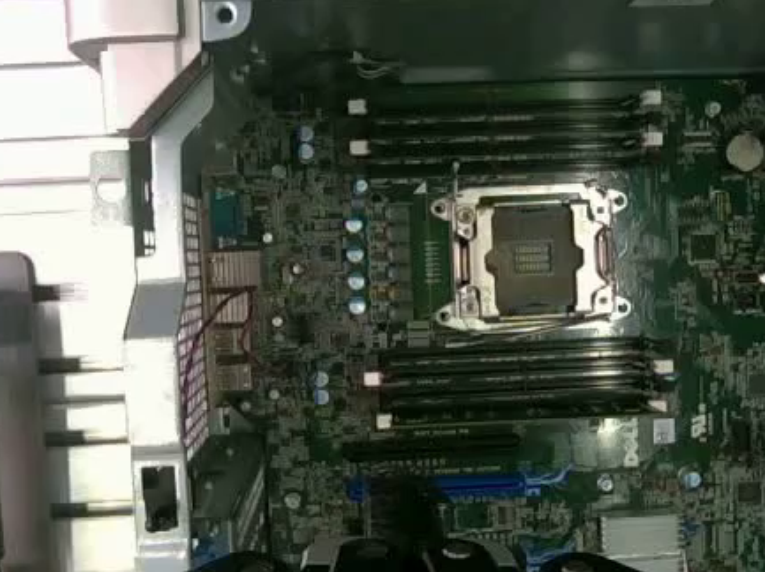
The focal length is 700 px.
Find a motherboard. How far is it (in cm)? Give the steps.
Pixel: (515, 295)
Edge pixels: (490, 85), (490, 539)
Apparent span = 539 - 85 = 454 px
Physical span ≈ 23.6 cm
Depth = focal length * physical span / apparent span = 700 * 23.6 / 454 = 36.4 cm
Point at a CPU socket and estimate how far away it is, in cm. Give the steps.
Pixel: (534, 251)
Edge pixels: (453, 259), (613, 254)
Apparent span = sqrt((613 - 453)^2 + (259 - 254)^2) = 160 px
Physical span ≈ 8.4 cm
Depth = focal length * physical span / apparent span = 700 * 8.4 / 160 = 36.8 cm
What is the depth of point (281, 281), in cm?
35.7
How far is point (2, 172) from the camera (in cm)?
37.1
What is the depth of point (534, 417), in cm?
36.0
